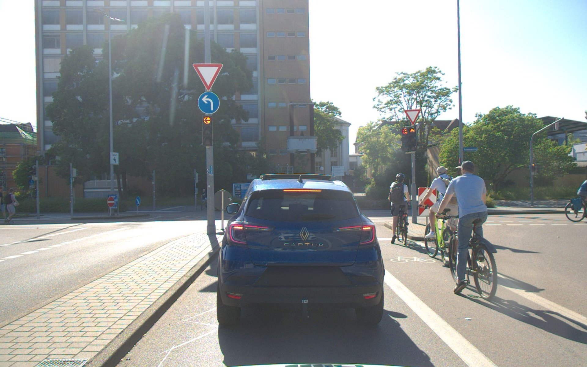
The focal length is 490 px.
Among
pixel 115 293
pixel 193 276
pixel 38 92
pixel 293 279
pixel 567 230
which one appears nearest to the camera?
pixel 293 279

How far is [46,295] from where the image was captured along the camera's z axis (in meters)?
6.75

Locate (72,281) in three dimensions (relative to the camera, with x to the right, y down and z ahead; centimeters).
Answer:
(-359, 153, 785)

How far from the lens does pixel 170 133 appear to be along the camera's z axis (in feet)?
165

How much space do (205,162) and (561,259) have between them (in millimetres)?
53919

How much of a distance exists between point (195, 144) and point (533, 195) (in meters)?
32.9

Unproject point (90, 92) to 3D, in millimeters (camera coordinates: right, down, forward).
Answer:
(-20779, -8387, 49414)

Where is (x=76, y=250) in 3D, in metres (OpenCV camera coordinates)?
(-5.31, 1.59, 11.81)

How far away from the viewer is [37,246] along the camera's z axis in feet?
43.3

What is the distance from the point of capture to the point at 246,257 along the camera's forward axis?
4.88 meters

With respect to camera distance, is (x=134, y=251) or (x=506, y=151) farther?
(x=506, y=151)

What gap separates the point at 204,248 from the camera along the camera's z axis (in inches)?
416

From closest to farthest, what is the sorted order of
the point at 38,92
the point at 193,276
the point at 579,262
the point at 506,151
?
the point at 193,276 → the point at 579,262 → the point at 506,151 → the point at 38,92

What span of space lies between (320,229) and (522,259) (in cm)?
682

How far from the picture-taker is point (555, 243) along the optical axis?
12373mm

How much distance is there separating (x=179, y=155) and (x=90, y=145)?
32.6ft

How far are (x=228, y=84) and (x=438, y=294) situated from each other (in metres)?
49.5

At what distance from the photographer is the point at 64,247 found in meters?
12.8

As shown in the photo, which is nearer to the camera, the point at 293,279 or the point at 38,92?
the point at 293,279

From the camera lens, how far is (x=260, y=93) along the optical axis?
7951 centimetres

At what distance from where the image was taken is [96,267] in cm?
917

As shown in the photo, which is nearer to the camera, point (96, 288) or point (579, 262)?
point (96, 288)

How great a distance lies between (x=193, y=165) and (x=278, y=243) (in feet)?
160
